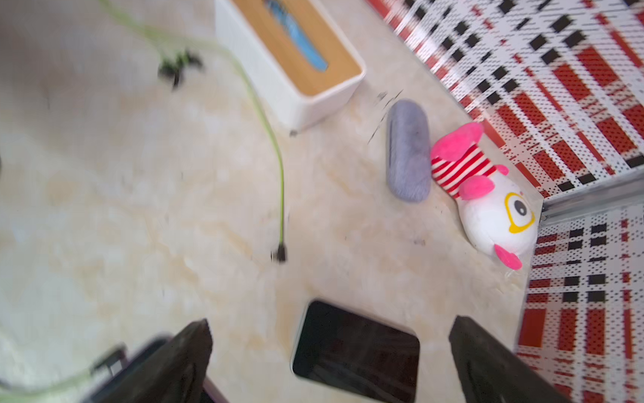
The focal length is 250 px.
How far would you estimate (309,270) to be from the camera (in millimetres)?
289

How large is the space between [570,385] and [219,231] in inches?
19.58

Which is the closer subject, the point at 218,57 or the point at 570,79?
the point at 218,57

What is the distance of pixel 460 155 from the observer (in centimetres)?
34.4

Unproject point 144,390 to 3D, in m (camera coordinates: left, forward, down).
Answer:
(0.046, 0.066, 0.045)

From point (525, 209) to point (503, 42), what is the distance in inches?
12.12

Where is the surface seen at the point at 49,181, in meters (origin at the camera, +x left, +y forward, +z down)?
(0.247, 0.234, -0.017)

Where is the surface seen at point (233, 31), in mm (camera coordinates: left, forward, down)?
(108, 308, -193)

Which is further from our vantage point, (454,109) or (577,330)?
(454,109)

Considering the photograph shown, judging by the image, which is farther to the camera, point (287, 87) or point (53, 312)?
point (287, 87)

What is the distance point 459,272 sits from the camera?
0.36 m

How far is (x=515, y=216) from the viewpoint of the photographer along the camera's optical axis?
1.018 feet

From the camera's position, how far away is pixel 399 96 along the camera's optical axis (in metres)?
0.44

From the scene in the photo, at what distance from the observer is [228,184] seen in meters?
0.29

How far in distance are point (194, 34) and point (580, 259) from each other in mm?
707

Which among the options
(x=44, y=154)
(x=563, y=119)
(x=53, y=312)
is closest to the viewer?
(x=53, y=312)

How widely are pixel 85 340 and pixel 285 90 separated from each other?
0.925 ft

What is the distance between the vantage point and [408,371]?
0.930 feet

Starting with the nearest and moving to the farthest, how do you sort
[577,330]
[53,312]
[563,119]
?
1. [53,312]
2. [577,330]
3. [563,119]

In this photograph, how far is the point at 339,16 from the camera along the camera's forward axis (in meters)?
0.45

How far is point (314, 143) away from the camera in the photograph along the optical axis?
34.6 centimetres

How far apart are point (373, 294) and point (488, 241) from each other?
0.558ft

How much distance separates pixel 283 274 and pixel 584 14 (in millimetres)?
550
